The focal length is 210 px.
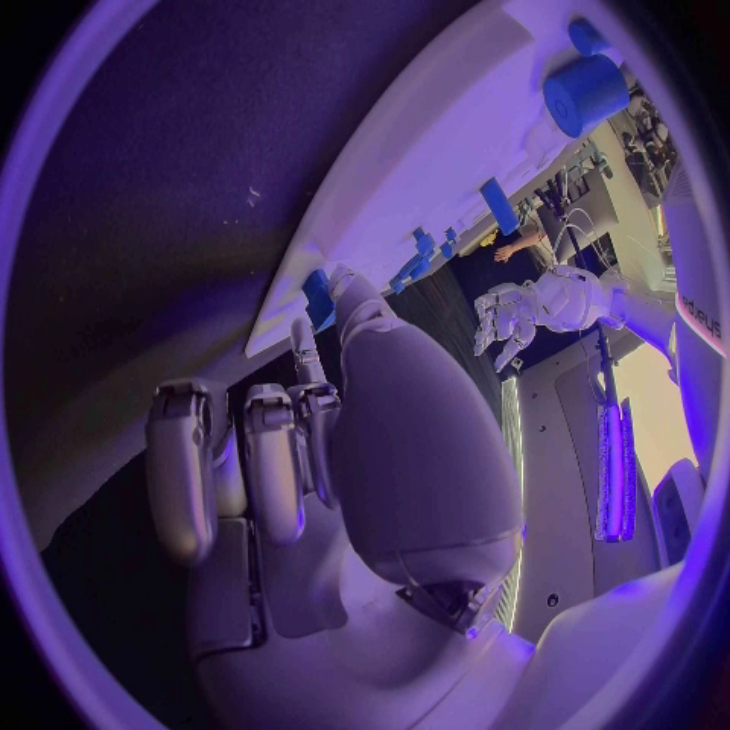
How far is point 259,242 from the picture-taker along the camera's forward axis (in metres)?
0.076

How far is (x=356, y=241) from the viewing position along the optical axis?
8.7 centimetres

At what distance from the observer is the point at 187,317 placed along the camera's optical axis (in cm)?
7.5

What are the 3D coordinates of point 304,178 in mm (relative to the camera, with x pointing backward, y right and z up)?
(-63, -21, 56)

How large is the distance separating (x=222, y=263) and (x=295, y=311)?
8.6 centimetres

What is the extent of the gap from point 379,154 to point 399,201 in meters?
0.025

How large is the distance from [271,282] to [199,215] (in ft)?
0.203

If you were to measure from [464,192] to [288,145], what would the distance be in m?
0.122

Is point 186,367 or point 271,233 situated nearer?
point 271,233

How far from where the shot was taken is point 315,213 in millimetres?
76

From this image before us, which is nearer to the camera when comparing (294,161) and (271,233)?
(294,161)

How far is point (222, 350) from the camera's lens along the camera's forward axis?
0.421 feet

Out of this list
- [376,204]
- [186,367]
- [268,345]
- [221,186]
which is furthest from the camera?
[268,345]

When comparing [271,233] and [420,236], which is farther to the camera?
[420,236]

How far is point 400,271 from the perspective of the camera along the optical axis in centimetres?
27.8

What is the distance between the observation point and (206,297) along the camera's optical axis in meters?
0.076

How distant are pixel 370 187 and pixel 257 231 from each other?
4.6 cm

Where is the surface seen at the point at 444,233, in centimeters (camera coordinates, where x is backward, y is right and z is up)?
(-23.8, 11.4, 14.0)

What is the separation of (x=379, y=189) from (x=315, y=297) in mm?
68

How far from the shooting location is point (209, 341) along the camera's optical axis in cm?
10.5

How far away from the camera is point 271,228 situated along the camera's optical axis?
7.4 cm

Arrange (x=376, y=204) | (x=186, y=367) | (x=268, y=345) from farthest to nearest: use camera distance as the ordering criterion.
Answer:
(x=268, y=345) > (x=186, y=367) > (x=376, y=204)

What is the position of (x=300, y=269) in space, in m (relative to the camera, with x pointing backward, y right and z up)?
(-0.107, -0.033, 0.042)
